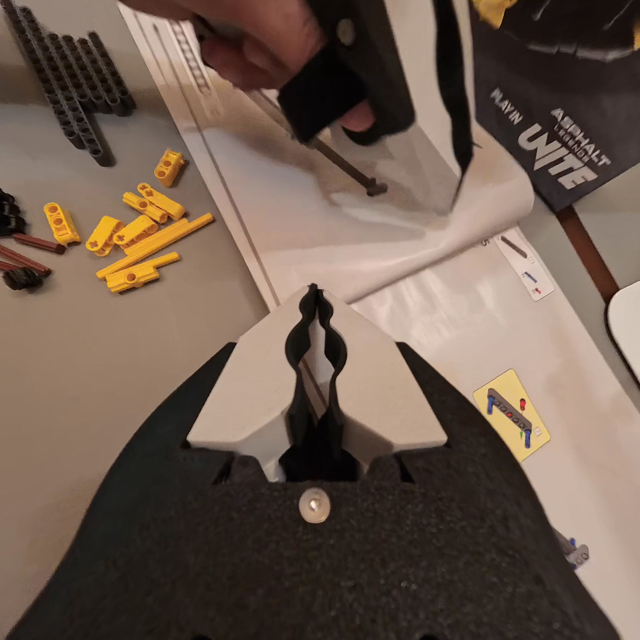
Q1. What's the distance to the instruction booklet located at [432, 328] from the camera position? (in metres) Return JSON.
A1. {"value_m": 0.171}

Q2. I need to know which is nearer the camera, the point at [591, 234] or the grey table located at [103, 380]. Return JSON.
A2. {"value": "grey table located at [103, 380]"}

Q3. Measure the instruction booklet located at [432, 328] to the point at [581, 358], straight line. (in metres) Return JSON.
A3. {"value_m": 0.109}

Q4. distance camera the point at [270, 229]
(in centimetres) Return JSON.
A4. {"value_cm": 16.7}

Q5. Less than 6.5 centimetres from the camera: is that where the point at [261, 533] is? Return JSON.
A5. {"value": true}

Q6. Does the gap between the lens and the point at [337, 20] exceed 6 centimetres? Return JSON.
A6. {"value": true}

